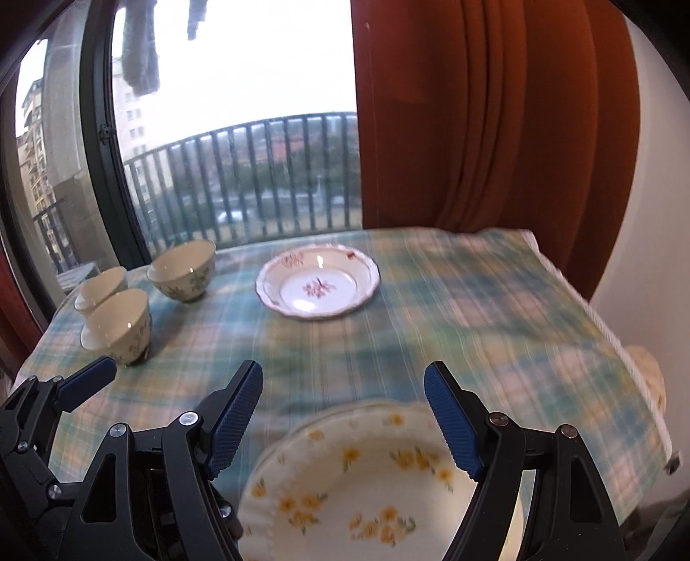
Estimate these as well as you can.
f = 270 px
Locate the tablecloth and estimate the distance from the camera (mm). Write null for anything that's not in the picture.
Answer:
(x=475, y=302), 356 mm
